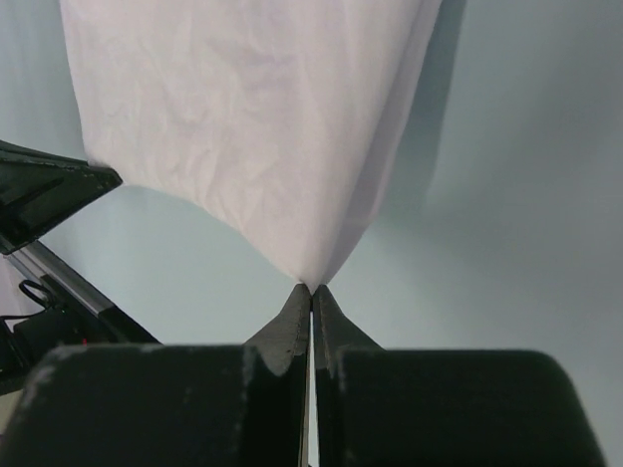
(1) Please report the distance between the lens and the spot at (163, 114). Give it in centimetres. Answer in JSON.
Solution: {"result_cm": 24.8}
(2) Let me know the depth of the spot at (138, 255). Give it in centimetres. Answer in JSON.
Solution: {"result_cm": 37.4}
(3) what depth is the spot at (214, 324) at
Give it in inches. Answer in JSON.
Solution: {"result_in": 12.8}
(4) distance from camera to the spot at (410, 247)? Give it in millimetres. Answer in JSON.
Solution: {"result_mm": 192}
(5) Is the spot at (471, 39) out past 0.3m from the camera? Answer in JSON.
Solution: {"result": false}
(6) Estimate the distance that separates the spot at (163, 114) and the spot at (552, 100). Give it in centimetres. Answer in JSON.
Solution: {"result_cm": 21.4}
